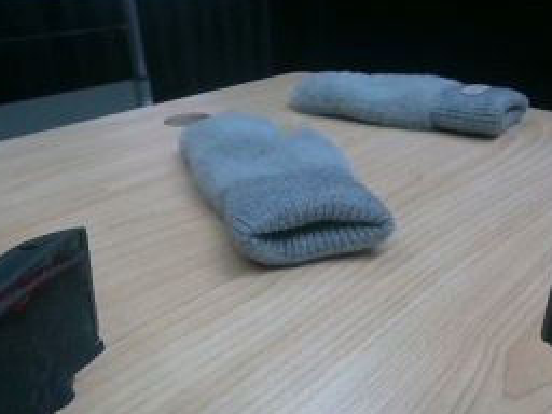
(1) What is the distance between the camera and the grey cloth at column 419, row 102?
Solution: 415 mm
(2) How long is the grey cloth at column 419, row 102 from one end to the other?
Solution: 217 mm
